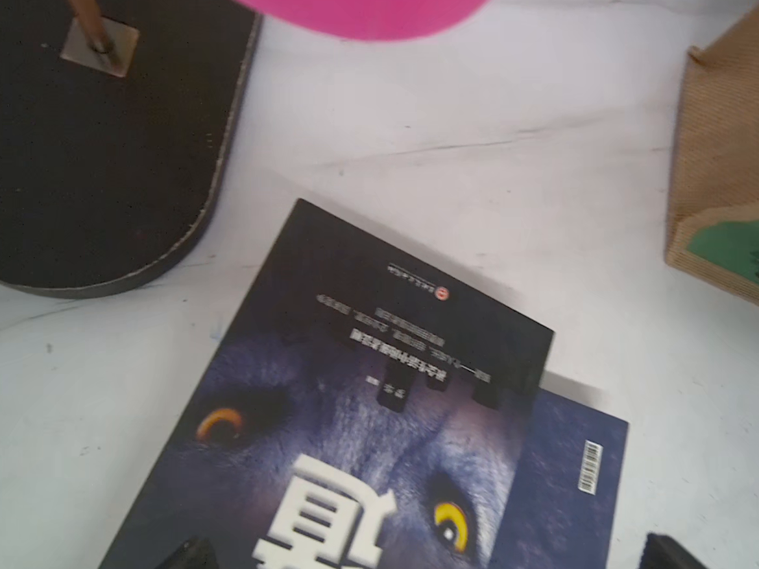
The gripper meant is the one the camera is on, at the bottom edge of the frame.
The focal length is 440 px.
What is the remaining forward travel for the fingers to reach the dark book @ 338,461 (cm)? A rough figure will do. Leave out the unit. 8
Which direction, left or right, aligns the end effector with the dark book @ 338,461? left
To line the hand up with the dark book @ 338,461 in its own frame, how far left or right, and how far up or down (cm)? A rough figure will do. left: 3, down: 5
